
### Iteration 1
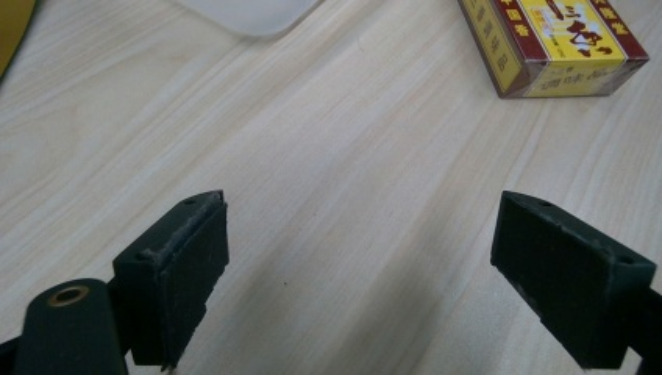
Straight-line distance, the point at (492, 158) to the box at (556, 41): 6.1cm.
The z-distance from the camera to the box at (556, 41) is 15.1cm.

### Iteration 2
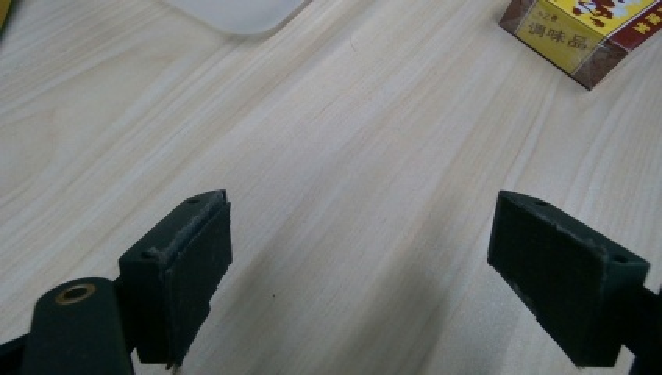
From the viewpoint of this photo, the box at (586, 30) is 15.2cm away.
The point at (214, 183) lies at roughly 13.2cm from the camera.
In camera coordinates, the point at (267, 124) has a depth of 14.6cm.
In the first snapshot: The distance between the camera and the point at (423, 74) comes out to 17.0cm.
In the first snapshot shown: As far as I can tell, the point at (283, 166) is 14.1cm from the camera.
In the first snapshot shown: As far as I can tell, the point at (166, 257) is 6.4cm from the camera.
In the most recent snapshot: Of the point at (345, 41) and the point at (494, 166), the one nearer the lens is the point at (494, 166).
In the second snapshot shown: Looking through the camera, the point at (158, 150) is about 13.7cm away.
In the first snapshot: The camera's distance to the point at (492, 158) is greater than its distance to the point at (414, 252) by 2.1cm.
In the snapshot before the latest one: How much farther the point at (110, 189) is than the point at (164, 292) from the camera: 7.0cm.
